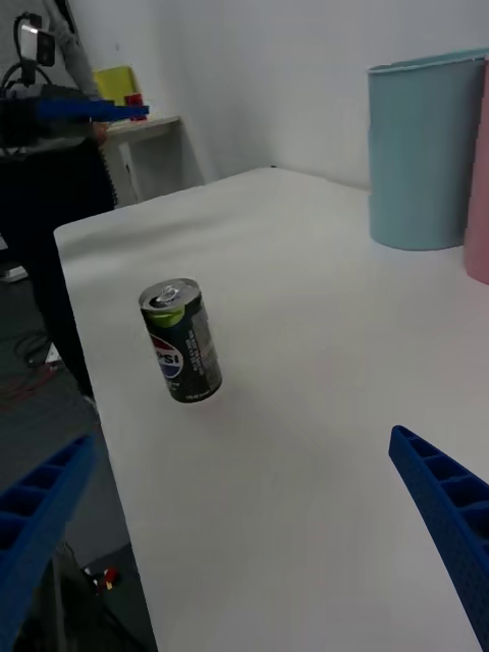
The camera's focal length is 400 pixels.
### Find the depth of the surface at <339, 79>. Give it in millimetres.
777 millimetres

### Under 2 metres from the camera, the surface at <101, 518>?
yes

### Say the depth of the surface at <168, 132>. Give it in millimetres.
1783 millimetres

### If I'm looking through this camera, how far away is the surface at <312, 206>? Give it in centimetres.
77.6 centimetres

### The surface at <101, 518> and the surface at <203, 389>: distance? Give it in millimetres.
1101 millimetres

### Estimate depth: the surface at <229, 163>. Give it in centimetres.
138.3 centimetres

